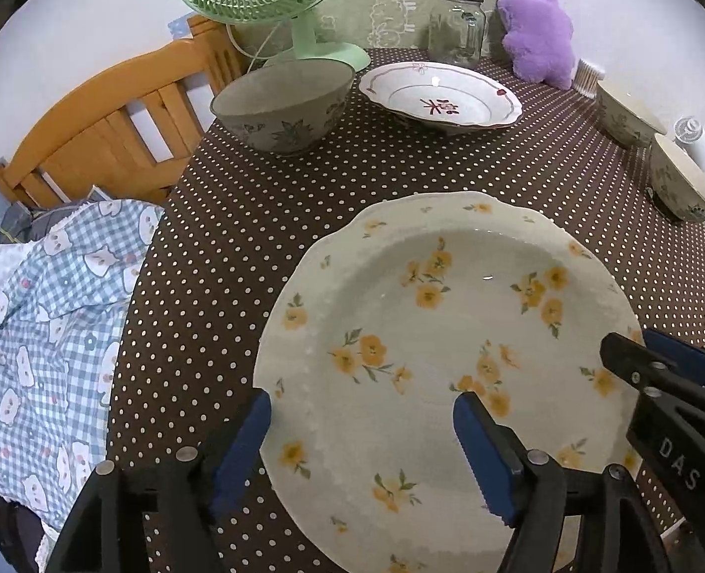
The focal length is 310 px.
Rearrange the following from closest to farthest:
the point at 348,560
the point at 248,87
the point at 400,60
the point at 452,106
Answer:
the point at 348,560, the point at 248,87, the point at 452,106, the point at 400,60

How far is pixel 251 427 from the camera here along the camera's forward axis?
8.6cm

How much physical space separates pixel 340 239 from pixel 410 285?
45 mm

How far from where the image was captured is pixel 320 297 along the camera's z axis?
0.144 metres

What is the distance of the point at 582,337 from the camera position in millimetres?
130

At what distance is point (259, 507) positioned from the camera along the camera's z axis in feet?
0.419

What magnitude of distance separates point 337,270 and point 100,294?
1.875ft

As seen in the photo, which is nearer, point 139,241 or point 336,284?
point 336,284

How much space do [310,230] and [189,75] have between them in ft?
1.655

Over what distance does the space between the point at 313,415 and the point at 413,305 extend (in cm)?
7.8

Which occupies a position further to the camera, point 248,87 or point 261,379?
point 248,87

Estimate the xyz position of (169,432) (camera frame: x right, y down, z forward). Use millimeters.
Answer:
(-115, 88, 149)

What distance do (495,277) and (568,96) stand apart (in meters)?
0.463

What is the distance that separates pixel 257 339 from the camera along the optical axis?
0.176m

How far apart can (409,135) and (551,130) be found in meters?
0.191

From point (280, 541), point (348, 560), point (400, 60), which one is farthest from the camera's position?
point (400, 60)

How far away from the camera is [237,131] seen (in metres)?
0.207

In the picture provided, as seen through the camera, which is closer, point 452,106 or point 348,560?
point 348,560

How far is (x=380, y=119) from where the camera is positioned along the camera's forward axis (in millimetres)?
287

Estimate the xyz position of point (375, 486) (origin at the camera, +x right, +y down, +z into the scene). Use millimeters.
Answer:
(10, 86, 111)

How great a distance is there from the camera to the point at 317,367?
5.18 inches

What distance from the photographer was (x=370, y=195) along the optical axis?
22.8 cm

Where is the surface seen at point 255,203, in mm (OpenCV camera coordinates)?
(-79, -68, 234)
